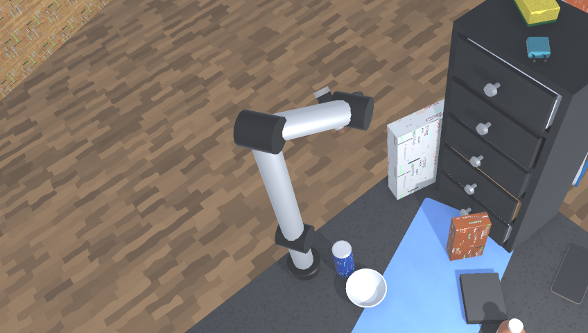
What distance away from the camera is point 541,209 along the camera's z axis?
1.314 m

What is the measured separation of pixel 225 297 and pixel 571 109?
184.7 cm

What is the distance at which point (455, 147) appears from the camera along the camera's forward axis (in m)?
1.313

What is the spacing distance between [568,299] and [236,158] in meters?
1.935

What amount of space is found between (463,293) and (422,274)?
0.124 meters

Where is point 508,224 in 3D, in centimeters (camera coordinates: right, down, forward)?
(57.2, 15.4, 135.5)

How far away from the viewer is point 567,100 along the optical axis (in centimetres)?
91.9

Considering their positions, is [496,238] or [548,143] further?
[496,238]

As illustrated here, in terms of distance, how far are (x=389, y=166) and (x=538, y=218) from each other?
0.422 m

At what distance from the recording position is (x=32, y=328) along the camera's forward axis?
8.176 feet

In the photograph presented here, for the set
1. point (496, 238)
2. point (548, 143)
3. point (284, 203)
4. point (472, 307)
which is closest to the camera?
point (548, 143)

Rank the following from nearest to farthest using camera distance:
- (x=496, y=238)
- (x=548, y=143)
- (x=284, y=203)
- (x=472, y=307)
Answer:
(x=548, y=143) < (x=284, y=203) < (x=472, y=307) < (x=496, y=238)

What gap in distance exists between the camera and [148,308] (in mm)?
2453

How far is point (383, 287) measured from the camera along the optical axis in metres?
1.395

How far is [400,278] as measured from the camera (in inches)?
56.08

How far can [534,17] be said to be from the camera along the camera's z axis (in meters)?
0.996

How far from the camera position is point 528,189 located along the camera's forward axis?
3.849ft

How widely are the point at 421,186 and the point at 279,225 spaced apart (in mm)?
505

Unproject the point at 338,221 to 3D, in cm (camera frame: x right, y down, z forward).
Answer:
(13.5, 16.9, 156.3)

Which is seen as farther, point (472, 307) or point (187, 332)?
point (187, 332)

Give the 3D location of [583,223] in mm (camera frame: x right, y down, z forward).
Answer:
(1335, 261, 2344)

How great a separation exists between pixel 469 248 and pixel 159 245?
174.3cm
